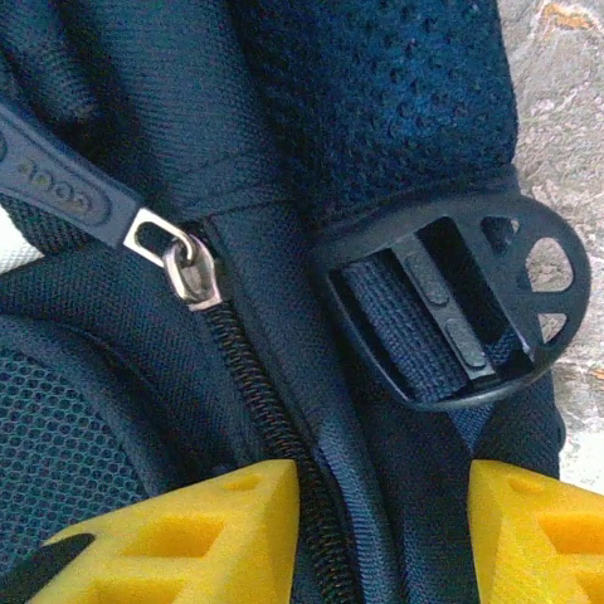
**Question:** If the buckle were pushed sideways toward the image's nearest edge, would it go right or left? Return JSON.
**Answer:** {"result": "right"}

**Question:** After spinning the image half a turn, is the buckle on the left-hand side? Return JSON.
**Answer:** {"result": "yes"}

